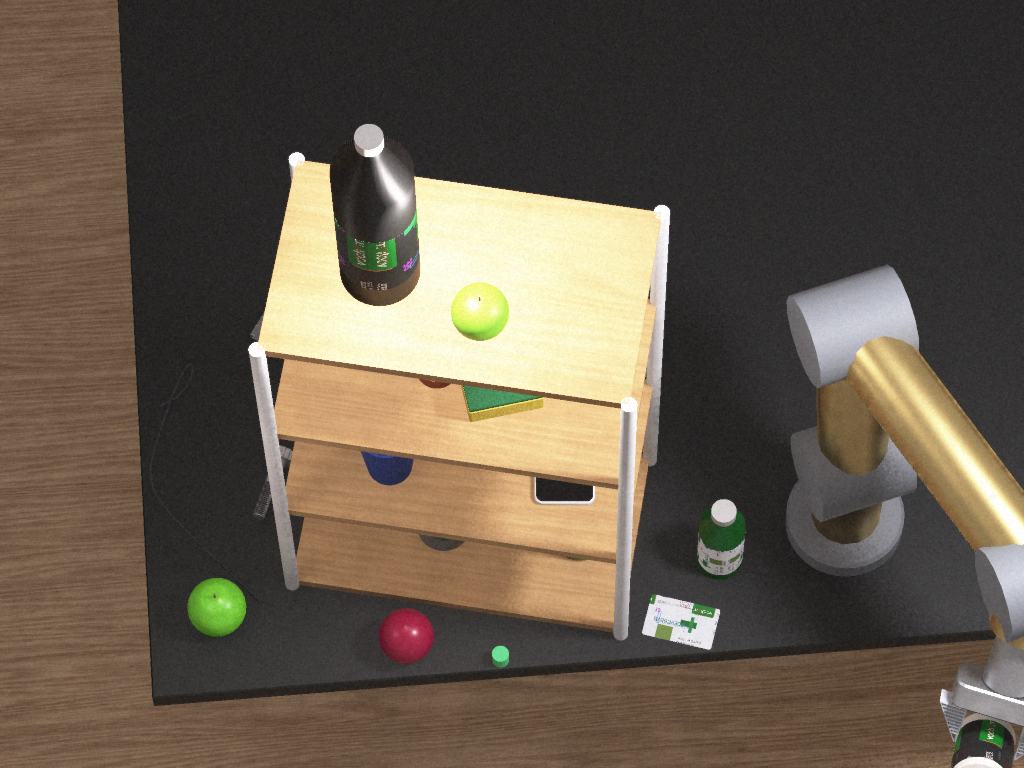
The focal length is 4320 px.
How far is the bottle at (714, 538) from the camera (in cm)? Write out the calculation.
Actual size ≈ 5.4 cm
Edges: (698, 537), (743, 541)
Size in pixels = √((743 - 698)² + (541 - 537)²) = 45 px
Depth = focal length · actual size / size in pixels = 4320 · 5.4 / 45 = 518.4 cm
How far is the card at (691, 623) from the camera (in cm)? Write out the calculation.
Actual size ≈ 8.5 cm
Edges: (647, 614), (715, 629)
Size in pixels = √((715 - 647)² + (629 - 614)²) = 70 px
Depth = focal length · actual size / size in pixels = 4320 · 8.5 / 70 = 524.6 cm
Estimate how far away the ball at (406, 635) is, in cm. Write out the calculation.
Actual size ≈ 6.5 cm
Edges: (387, 655), (425, 617)
Size in pixels = √((425 - 387)² + (655 - 617)²) = 54 px
Depth = focal length · actual size / size in pixels = 4320 · 6.5 / 54 = 520.0 cm
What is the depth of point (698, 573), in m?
5.268
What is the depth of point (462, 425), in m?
4.850
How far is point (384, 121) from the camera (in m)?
5.528
